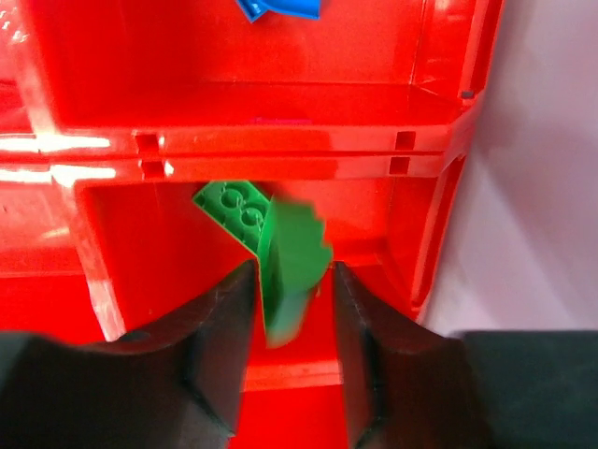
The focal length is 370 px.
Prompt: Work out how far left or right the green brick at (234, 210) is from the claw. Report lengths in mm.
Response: left: 36 millimetres

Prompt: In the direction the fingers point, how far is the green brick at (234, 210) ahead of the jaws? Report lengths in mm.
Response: around 58 millimetres

